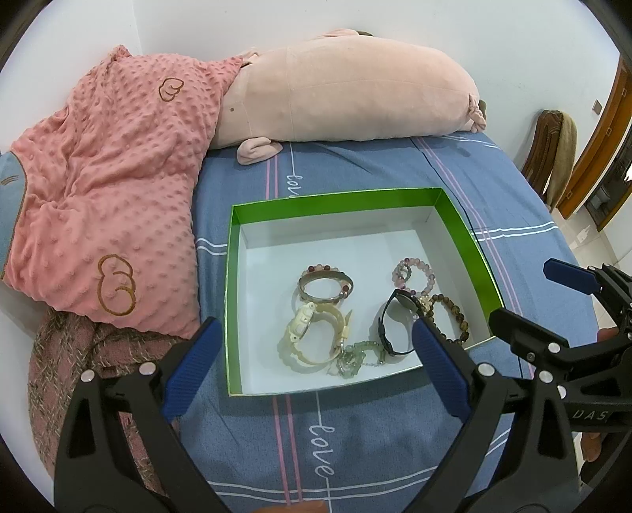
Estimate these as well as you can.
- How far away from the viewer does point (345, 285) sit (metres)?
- Approximately 0.284 m.
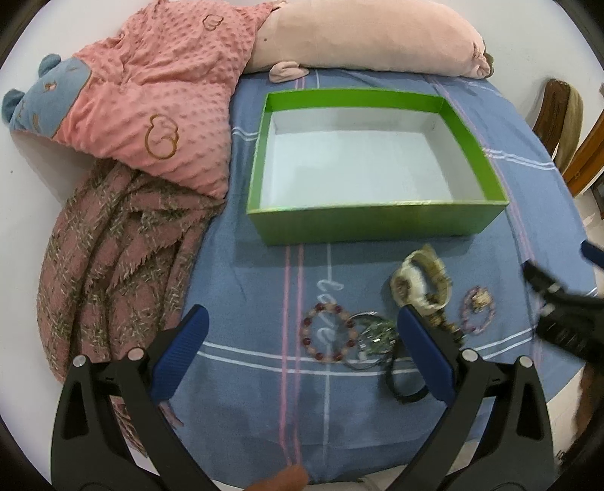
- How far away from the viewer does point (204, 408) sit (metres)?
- Approximately 0.185 m.
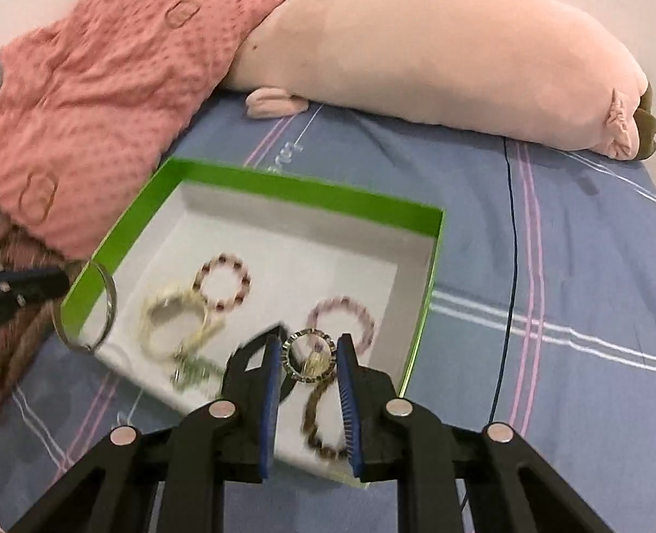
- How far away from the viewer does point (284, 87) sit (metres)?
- Approximately 0.418 m.
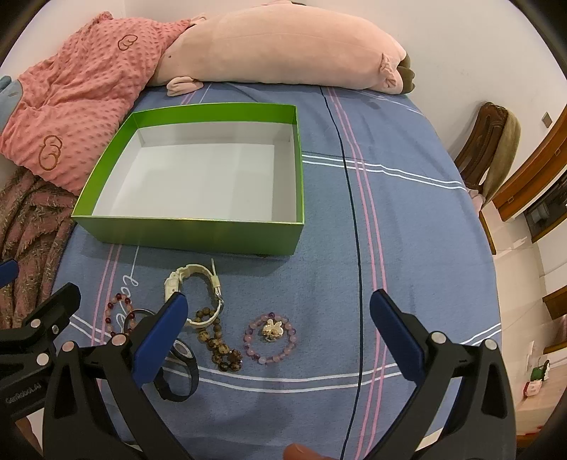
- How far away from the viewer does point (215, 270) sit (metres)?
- Approximately 0.238 m.
